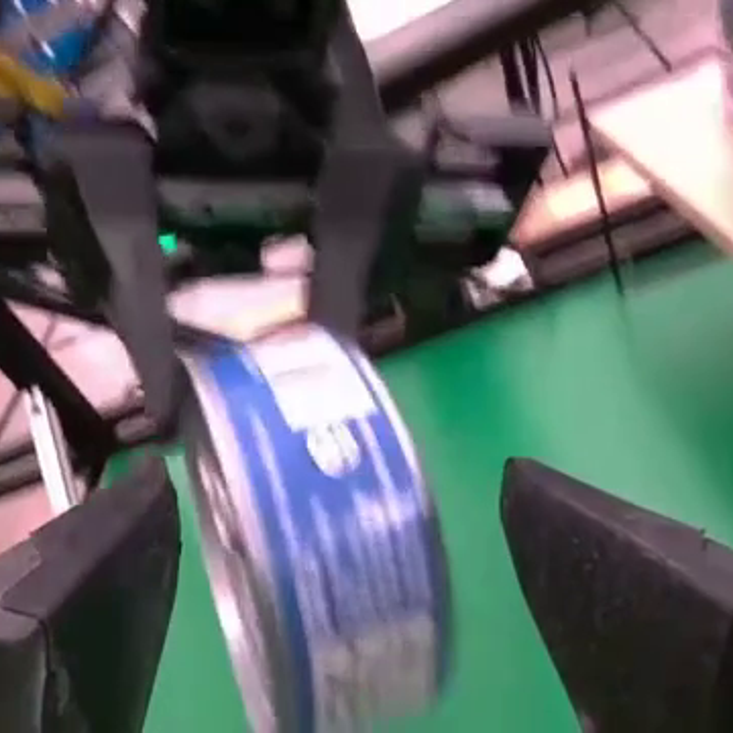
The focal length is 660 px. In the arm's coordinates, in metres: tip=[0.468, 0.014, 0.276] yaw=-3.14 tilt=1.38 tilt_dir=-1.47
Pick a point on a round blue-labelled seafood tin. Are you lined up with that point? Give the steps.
Round blue-labelled seafood tin: at (316, 518)
Going straight down, the gripper lands at: (363, 507)
Gap right in the image ≈ -0.008 m
Gap up in the image ≈ -0.001 m
Image right, in the arm's axes = (cos(yaw), sin(yaw)) = (cos(-3.14), sin(-3.14)) = (-1.000, -0.002)
Image up, in the arm's axes = (-sin(yaw), cos(yaw)) = (0.002, -1.000)
Move = gap right × image right + gap up × image up = -0.008 × (-1.000, -0.002) + (-0.001) × (0.002, -1.000) = (0.008, 0.001) m
Goal = tip + move = (0.468, 0.014) + (0.008, 0.001) = (0.476, 0.015) m
Distance to move = √(0.008² + 0.001²) = 0.008 m
Lined up (within 0.02 m)? 0.008 < 0.02, so yes
